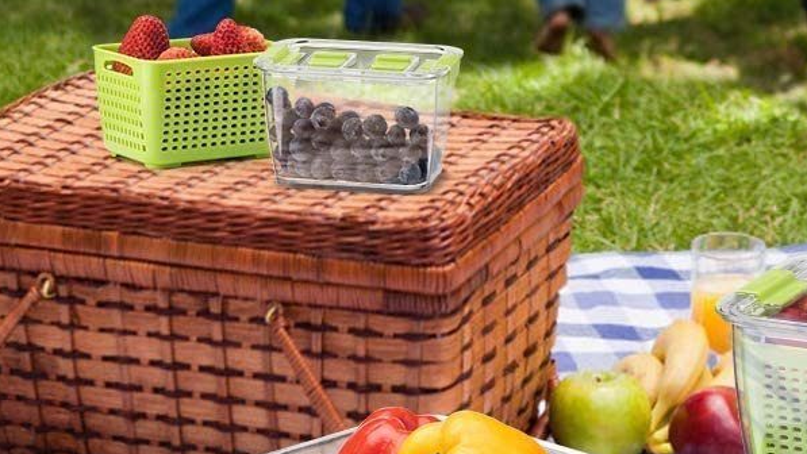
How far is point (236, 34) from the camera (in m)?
3.340
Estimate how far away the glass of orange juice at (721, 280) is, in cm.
380.9
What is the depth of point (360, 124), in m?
3.152
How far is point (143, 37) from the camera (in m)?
3.262
